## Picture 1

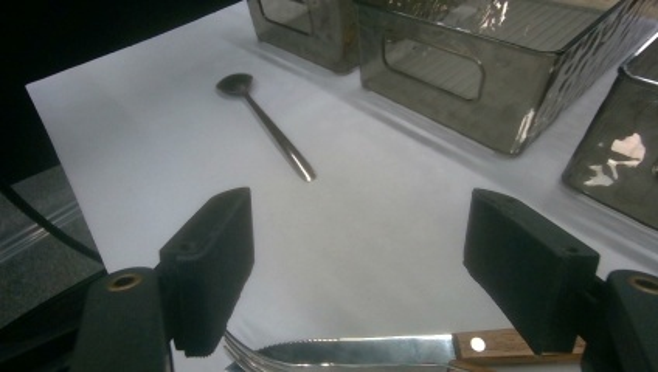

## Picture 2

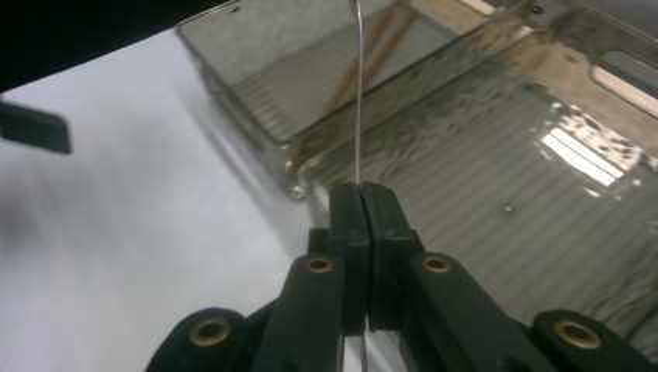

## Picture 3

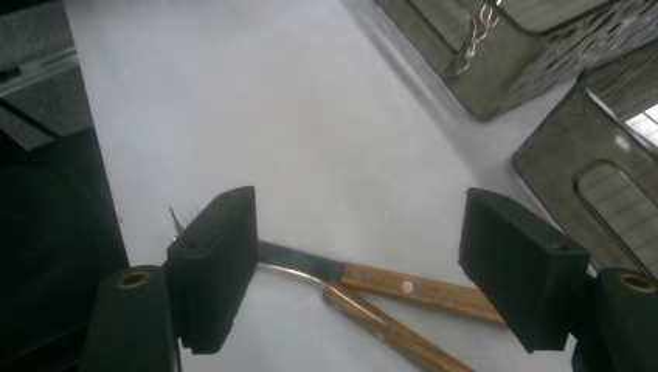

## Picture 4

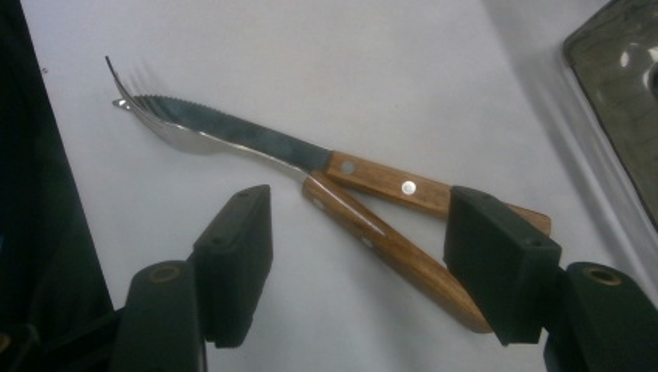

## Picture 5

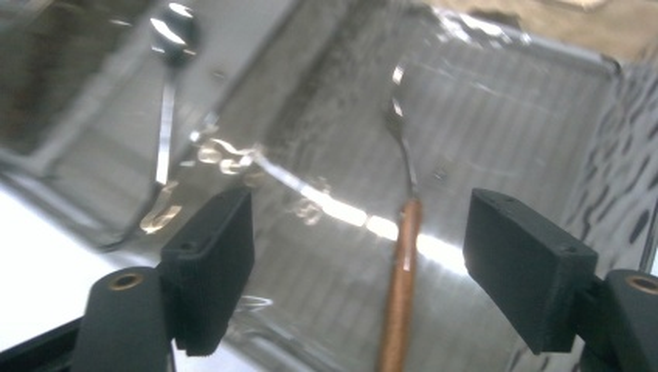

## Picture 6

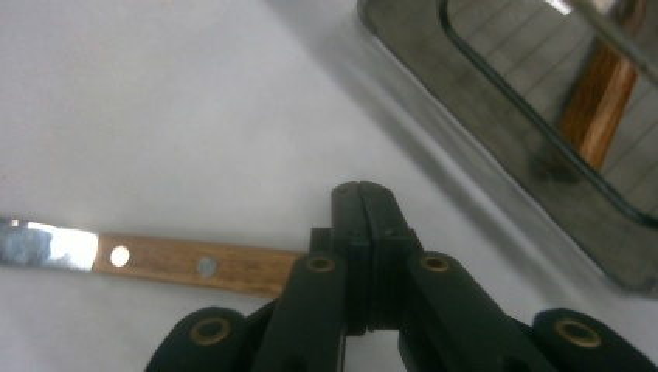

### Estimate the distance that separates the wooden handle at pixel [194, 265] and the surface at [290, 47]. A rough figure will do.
88 millimetres

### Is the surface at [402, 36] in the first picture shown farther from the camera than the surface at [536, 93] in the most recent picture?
yes

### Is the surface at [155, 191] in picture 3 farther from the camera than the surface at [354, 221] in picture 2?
yes

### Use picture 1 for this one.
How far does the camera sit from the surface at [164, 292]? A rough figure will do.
66 millimetres

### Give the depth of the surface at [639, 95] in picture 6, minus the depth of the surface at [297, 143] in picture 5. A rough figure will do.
-97 millimetres

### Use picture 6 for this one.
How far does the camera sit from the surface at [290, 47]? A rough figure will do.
131 millimetres

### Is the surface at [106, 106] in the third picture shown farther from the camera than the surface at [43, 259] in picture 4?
yes

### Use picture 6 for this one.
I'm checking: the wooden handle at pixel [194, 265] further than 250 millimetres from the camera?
no

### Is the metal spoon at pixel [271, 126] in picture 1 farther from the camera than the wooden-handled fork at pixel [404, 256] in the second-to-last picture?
yes

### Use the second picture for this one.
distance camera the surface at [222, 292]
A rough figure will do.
229 millimetres

